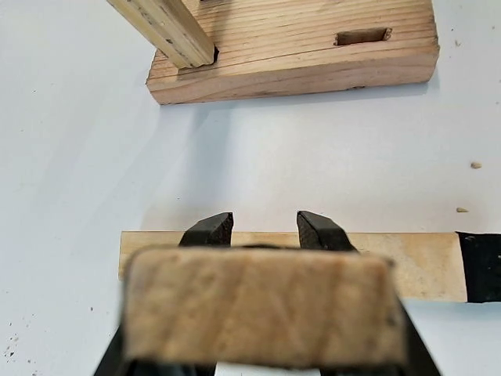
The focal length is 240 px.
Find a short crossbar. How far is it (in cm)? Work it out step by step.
Location: (258, 305)
Edge pixels: (121, 305), (401, 310)
Size in pixels = √((401 − 121)² + (310 − 305)²) = 280 px
Actual size ≈ 6.4 cm
Depth = focal length × actual size / size in pixels = 240 × 6.4 / 280 = 5.5 cm
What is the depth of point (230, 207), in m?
0.191
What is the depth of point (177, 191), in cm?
20.8
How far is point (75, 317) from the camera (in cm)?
18.7
